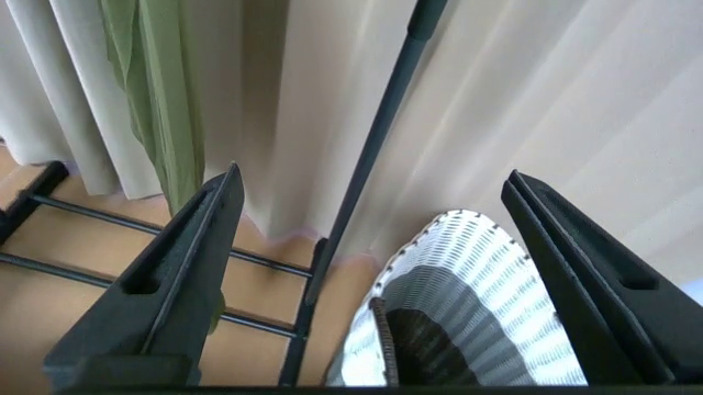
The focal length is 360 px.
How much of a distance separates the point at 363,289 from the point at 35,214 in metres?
0.803

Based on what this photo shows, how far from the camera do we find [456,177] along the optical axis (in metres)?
0.642

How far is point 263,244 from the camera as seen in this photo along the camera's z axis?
0.933m

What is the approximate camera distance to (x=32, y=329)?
69.4 cm

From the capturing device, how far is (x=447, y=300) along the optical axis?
75.5 centimetres

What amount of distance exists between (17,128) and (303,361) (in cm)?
77.5

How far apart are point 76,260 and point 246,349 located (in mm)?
435

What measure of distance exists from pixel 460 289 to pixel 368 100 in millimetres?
416

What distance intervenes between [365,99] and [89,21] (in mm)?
456

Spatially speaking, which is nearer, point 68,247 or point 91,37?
point 91,37

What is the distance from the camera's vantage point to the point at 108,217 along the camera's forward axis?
2.788 ft

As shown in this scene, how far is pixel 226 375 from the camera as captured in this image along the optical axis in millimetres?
738

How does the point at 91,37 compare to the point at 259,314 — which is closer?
the point at 91,37

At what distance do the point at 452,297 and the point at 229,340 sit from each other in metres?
0.492

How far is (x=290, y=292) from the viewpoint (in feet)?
2.873

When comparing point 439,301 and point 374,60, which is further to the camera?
point 439,301

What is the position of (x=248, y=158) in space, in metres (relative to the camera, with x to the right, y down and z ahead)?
(-0.219, -0.091, 0.776)

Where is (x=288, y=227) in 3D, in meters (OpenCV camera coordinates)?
(-0.165, 0.076, 0.968)

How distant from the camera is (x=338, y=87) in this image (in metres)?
0.596

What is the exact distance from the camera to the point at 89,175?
0.837 metres

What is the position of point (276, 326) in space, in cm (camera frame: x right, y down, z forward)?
(-16.7, 29.1, 81.4)
